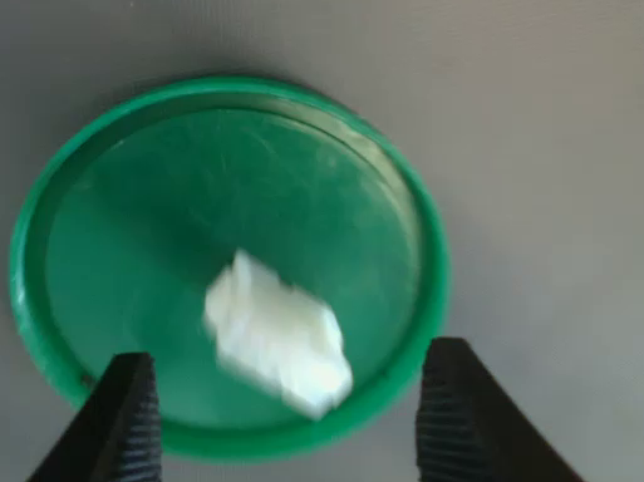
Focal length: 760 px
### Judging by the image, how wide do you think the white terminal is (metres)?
It measures about 0.021 metres.

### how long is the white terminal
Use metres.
Looks like 0.036 metres.

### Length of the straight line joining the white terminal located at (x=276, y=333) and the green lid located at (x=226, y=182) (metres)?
They're about 0.031 metres apart.

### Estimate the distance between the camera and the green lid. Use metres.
Its depth is about 0.148 metres.

